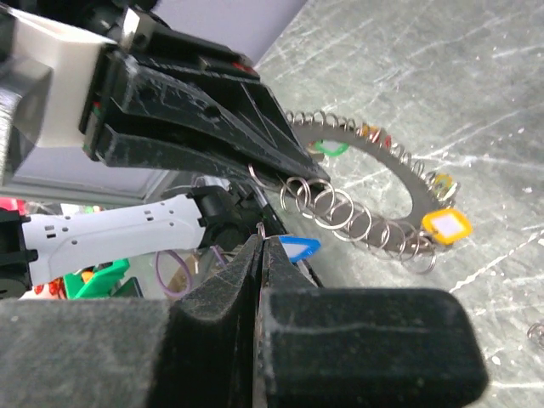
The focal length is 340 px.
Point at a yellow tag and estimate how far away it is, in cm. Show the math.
Pixel: (446, 224)
Edges: (439, 210), (455, 242)
Size in the image = sqrt((455 - 439)**2 + (242 - 210)**2) = 36 px
Physical size ~ 2.3 cm
Depth = focal length * physical size / size in the image = 340 * 2.3 / 36 = 21.7 cm
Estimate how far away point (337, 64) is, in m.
0.536
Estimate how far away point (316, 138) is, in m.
0.274
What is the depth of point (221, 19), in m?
0.577
